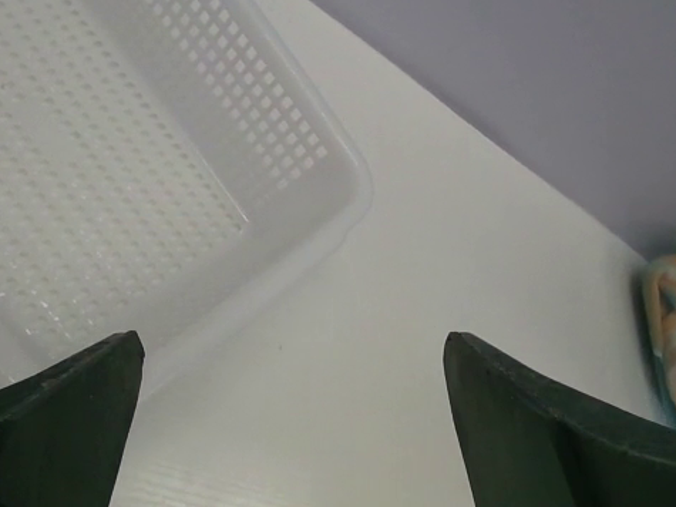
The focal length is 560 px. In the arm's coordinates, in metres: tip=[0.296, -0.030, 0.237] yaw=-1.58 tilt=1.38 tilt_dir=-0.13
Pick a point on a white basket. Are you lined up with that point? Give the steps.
White basket: at (283, 118)
Spot straight below the gripper: (77, 448)
Gap right in the image ~ 0.086 m
Gap up in the image ~ 0.224 m
Image right, in the arm's axes = (cos(yaw), sin(yaw)) = (cos(-1.58), sin(-1.58)) = (-0.009, -1.000)
Image up, in the arm's axes = (-sin(yaw), cos(yaw)) = (1.000, -0.009)
Move = gap right * image right + gap up * image up = 0.086 * (-0.009, -1.000) + 0.224 * (1.000, -0.009) = (0.223, -0.088) m
New position = tip + move = (0.296, -0.030) + (0.223, -0.088) = (0.519, -0.118) m
Distance to move = sqrt(0.223**2 + (-0.088)**2) = 0.240 m
Lined up (within 0.02 m)? 0.240 >= 0.02, so no
